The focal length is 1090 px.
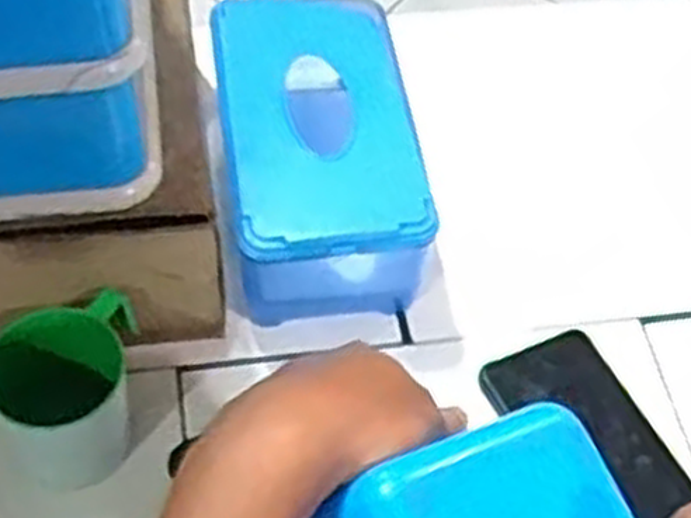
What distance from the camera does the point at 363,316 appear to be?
70.1cm

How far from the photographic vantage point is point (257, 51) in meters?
0.706

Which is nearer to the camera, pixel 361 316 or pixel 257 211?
pixel 257 211

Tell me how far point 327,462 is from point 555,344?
37.1cm

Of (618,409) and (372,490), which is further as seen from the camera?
(618,409)

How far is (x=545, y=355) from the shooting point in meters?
0.683

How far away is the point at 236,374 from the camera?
0.681 metres

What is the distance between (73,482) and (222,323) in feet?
0.432

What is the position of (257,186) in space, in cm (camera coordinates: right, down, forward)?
(-5.2, -4.3, 64.7)

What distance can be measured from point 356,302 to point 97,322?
17.8cm

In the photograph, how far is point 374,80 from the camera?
70.5cm

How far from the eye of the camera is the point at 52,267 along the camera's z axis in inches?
23.50

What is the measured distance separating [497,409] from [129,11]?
32.4 centimetres

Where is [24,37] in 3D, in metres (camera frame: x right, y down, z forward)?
(-0.144, -0.099, 0.490)

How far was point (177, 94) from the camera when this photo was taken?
2.047 ft

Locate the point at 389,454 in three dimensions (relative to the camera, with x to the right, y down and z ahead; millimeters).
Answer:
(15, 66, 368)

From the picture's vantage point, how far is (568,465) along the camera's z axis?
1.314 ft

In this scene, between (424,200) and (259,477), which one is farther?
(424,200)

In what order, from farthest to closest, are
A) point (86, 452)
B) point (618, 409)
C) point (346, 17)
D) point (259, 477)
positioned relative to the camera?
point (346, 17) → point (618, 409) → point (86, 452) → point (259, 477)

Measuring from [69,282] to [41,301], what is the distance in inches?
0.82

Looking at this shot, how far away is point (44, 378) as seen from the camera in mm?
582

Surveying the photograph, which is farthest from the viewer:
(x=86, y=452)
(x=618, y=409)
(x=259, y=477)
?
(x=618, y=409)
